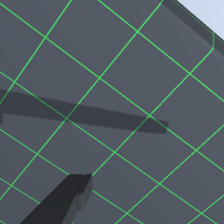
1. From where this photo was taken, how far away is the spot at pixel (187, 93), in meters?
0.173 m
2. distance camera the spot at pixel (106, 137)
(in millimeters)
199 mm
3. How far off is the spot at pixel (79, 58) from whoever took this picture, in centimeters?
17.8 cm
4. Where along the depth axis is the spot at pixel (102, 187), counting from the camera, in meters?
0.218 m
